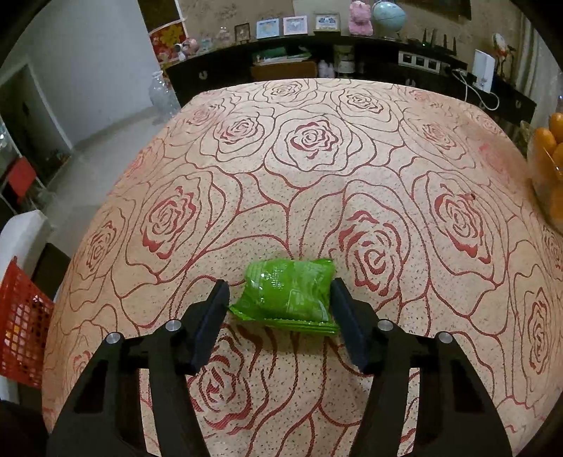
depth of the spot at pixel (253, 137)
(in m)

0.234 metres

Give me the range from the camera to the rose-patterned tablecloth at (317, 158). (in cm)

19.6 centimetres

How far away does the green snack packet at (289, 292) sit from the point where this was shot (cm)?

10.3 centimetres

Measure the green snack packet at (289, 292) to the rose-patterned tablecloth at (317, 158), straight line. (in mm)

139 millimetres

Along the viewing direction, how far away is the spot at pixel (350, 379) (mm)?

93 millimetres

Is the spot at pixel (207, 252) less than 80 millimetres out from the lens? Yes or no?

No

